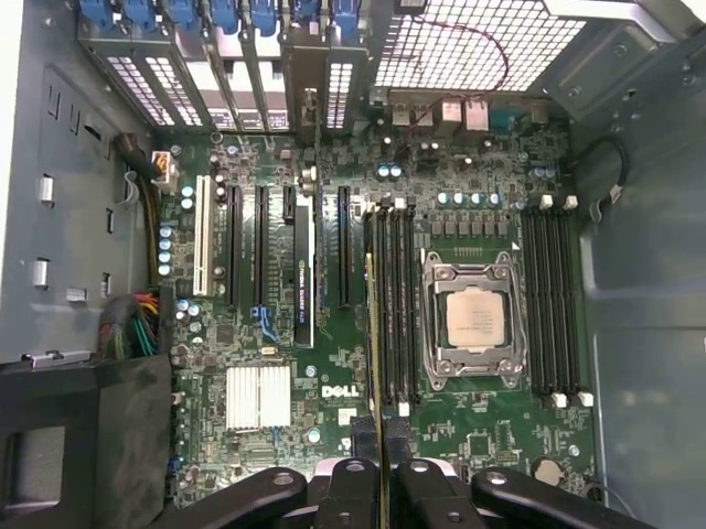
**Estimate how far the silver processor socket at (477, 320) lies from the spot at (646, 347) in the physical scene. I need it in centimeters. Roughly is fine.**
11

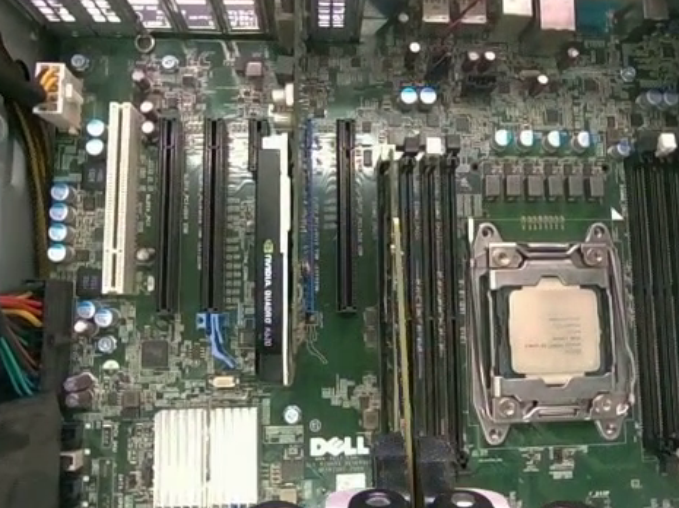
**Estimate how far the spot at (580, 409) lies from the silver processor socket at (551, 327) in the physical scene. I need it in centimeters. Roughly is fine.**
4

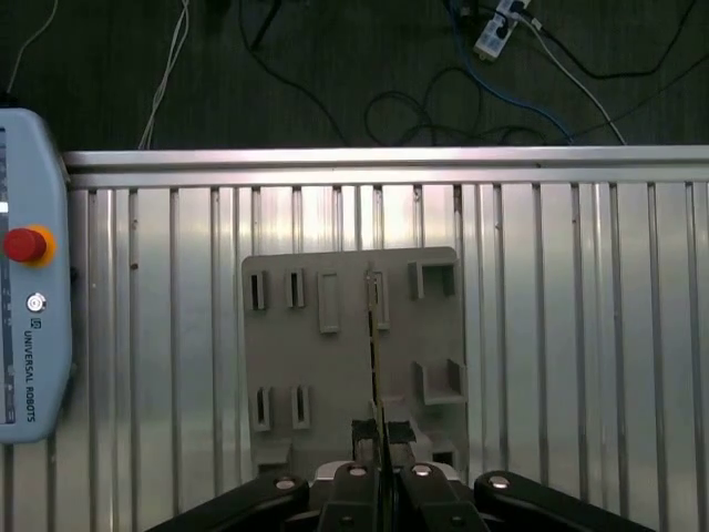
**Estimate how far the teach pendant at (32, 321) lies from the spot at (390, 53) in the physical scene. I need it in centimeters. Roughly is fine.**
122

